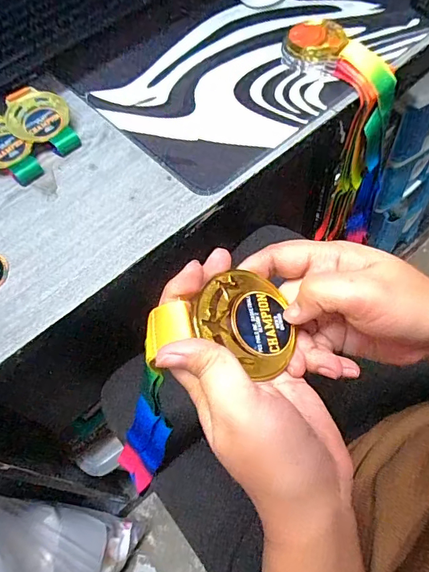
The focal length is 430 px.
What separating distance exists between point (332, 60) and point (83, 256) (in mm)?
335

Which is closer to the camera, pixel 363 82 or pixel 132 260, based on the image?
pixel 132 260

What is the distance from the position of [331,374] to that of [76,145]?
1.212 feet

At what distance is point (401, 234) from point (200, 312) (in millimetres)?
896

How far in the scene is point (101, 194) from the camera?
44.2cm

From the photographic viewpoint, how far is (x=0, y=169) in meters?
0.46

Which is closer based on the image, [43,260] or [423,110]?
[43,260]

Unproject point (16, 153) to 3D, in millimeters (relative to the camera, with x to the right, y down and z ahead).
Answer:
(-199, -131, 462)

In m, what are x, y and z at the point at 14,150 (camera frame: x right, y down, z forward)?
(-0.202, -0.134, 0.464)

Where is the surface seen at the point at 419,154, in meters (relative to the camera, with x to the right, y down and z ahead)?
(0.381, -0.240, 0.804)

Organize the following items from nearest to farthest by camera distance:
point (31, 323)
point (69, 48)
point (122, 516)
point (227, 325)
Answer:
point (227, 325)
point (31, 323)
point (69, 48)
point (122, 516)

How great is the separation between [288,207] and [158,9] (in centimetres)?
30.4

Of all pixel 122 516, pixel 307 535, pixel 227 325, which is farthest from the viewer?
pixel 122 516

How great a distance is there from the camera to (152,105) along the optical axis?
501 millimetres

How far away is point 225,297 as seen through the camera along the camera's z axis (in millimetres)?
241

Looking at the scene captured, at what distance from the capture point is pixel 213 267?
24.2 centimetres

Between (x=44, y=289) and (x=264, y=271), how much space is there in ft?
0.73

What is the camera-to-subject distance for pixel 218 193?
1.386 feet

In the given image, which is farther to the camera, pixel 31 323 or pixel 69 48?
pixel 69 48

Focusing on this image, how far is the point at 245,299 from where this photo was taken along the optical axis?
24.7 centimetres

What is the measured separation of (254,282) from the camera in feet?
0.83

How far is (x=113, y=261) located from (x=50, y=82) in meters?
0.28

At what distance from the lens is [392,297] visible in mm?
223
